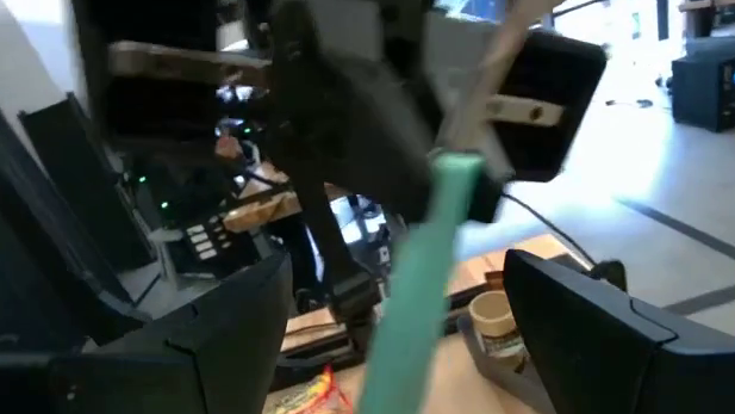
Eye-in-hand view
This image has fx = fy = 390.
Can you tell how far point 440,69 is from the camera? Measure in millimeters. 119 mm
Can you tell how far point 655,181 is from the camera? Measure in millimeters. 2426 mm
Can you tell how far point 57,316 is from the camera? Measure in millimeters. 2442 mm
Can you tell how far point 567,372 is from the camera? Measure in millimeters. 80 mm
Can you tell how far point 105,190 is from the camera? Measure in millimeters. 3249 mm
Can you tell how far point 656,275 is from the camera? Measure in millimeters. 1714 mm
